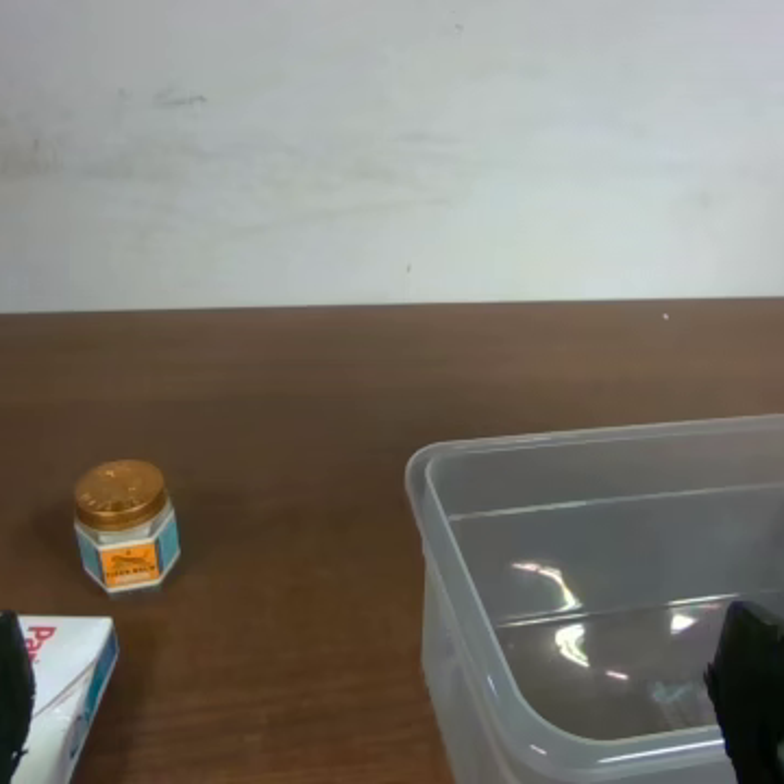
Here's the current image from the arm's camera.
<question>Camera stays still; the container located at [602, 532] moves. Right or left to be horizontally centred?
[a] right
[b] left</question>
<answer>[b]</answer>
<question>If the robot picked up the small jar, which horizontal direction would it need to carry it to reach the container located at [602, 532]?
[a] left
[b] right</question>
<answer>[b]</answer>
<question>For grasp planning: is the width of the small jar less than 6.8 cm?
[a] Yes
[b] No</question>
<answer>[a]</answer>
